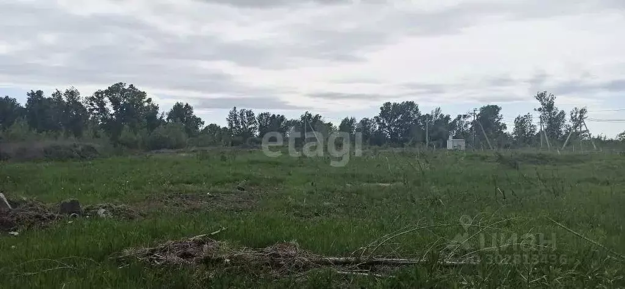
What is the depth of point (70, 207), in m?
6.406
